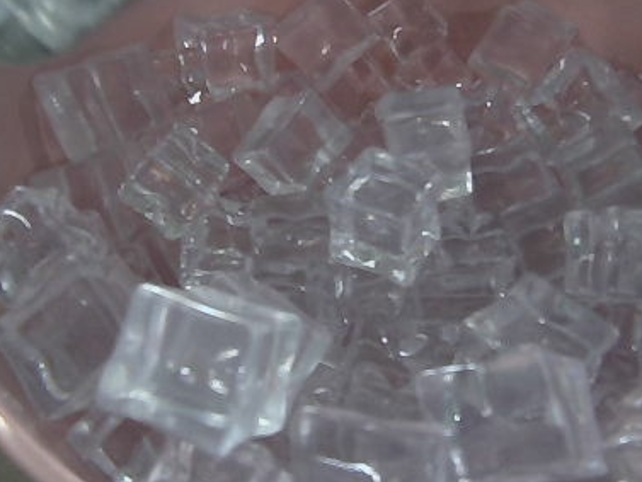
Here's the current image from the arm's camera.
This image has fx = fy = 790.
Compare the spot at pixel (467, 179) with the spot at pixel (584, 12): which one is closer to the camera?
The spot at pixel (467, 179)
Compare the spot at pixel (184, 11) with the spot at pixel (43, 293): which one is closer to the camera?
The spot at pixel (43, 293)
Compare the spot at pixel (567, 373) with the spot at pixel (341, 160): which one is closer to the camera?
The spot at pixel (567, 373)
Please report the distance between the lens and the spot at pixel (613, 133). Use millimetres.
202mm
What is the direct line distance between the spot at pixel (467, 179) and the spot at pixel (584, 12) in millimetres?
71mm
